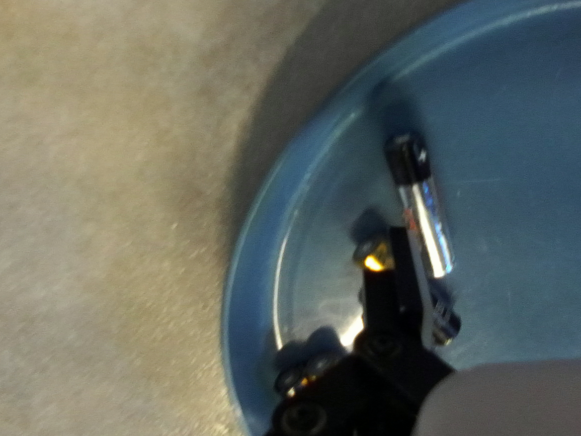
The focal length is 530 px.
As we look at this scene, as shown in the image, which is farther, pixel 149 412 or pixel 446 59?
pixel 149 412

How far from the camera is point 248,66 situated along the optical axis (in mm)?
168

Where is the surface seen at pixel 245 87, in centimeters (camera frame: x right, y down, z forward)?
(-1.4, -4.2, 17.1)

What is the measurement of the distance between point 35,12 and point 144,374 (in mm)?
136

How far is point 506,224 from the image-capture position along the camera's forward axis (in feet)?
0.60

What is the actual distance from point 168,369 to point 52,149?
0.313 feet

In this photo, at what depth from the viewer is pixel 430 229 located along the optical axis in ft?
0.58

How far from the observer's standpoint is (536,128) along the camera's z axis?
0.556ft

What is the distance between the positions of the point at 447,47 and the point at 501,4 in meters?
0.02

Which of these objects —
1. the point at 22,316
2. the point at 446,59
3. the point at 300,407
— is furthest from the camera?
the point at 22,316

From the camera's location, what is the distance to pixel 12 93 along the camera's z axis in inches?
6.90

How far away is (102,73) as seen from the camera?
0.562 ft

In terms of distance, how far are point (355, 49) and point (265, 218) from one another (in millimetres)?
62

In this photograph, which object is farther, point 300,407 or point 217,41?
point 217,41

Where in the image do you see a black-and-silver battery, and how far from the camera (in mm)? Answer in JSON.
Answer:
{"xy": [427, 220], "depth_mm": 175}

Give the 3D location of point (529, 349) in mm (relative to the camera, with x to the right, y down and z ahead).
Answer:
(99, 54, 205)

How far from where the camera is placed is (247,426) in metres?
0.20

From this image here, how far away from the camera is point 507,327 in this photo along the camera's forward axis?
0.20 m
